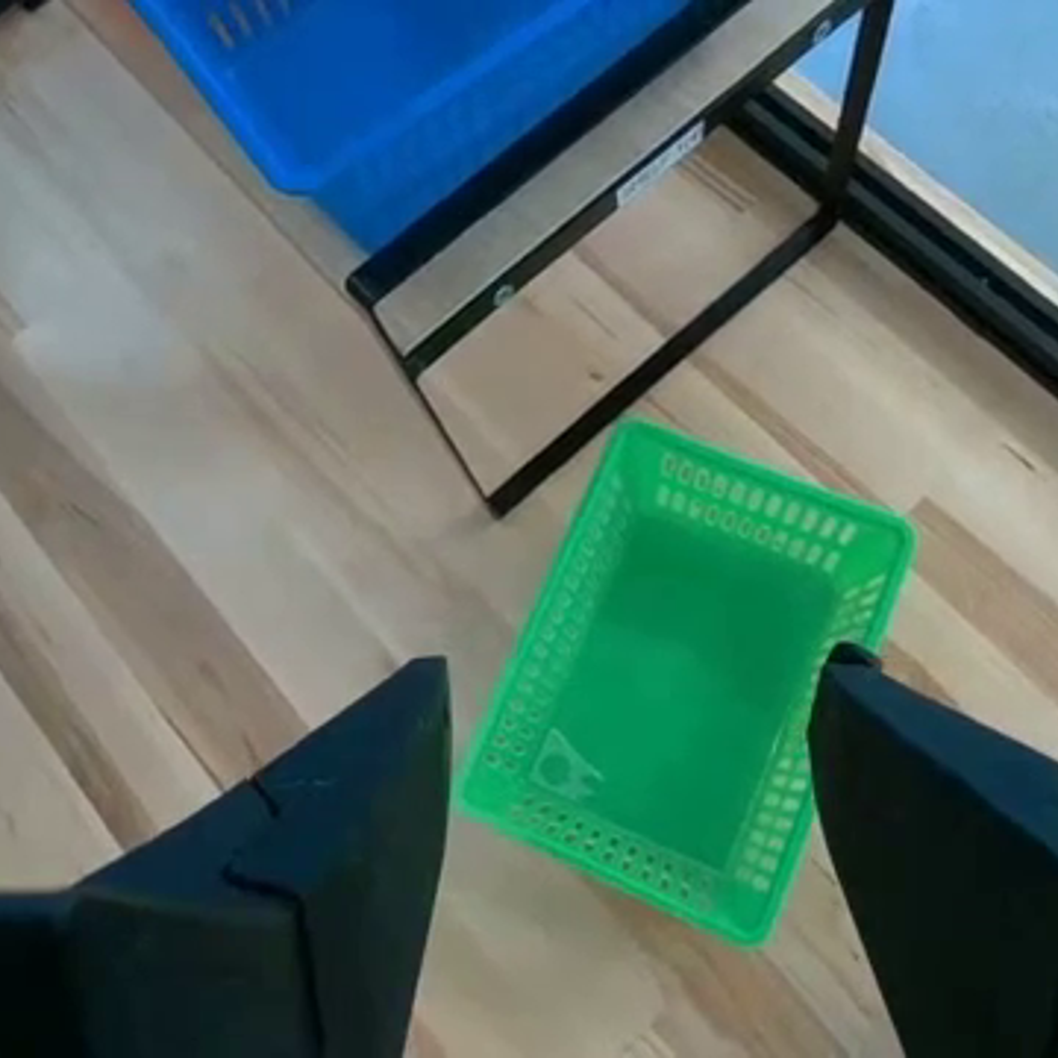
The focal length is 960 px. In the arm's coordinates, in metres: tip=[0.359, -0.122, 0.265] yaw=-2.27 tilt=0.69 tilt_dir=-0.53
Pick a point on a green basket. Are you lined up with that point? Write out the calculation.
Green basket: pixel (727, 568)
Spot straight below the gripper: (672, 802)
Gap right in the picture: about 0.026 m
Gap up in the picture: about 0.092 m
Picture right, in the arm's axes = (cos(yaw), sin(yaw)) = (cos(-2.27), sin(-2.27)) = (-0.644, -0.765)
Picture up, in the arm's axes = (-sin(yaw), cos(yaw)) = (0.765, -0.644)
Move = gap right * picture right + gap up * picture up = 0.026 * (-0.644, -0.765) + 0.092 * (0.765, -0.644) = (0.054, -0.079) m
Target = tip + move = (0.359, -0.122) + (0.054, -0.079) = (0.413, -0.201) m
Distance to move = sqrt(0.054^2 + (-0.079)^2) = 0.096 m
Lined up (within 0.02 m)? 0.096 >= 0.02, so no
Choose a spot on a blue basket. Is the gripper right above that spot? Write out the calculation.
Blue basket: pixel (342, 136)
Spot straight below the gripper: (672, 802)
Gap right in the picture: about -0.066 m
Gap up in the picture: about 0.135 m
Picture right, in the arm's axes = (cos(yaw), sin(yaw)) = (cos(-2.27), sin(-2.27)) = (-0.644, -0.765)
Picture up, in the arm's axes = (-sin(yaw), cos(yaw)) = (0.765, -0.644)
Move = gap right * picture right + gap up * picture up = -0.066 * (-0.644, -0.765) + 0.135 * (0.765, -0.644) = (0.146, -0.036) m
Target = tip + move = (0.359, -0.122) + (0.146, -0.036) = (0.505, -0.158) m
Distance to move = sqrt(0.146^2 + (-0.036)^2) = 0.150 m
Lined up (within 0.02 m)? 0.150 >= 0.02, so no
